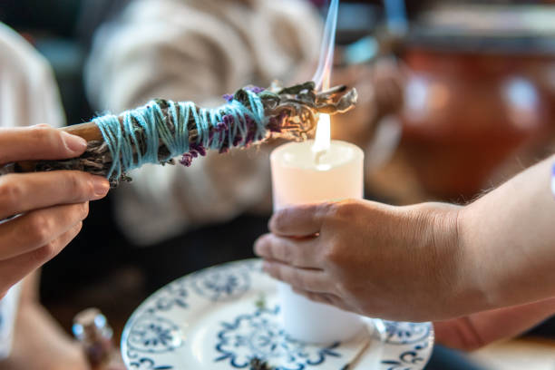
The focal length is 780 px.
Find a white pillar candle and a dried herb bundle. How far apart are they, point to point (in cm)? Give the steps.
White pillar candle: pixel (305, 189), depth ≈ 50.4 cm
Dried herb bundle: pixel (277, 122), depth ≈ 48.3 cm
Gap across the image ≈ 4.5 cm
Depth gap = 50.4 − 48.3 = 2.1 cm
Straight-line distance = √(gap across the image² + depth gap²) = √(4.5² + 2.1²) = 5.0 cm
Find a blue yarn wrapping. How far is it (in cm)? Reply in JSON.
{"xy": [176, 141], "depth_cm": 45.6}
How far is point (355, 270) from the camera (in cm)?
46.8
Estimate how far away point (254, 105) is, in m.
0.470
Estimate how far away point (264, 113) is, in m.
0.474
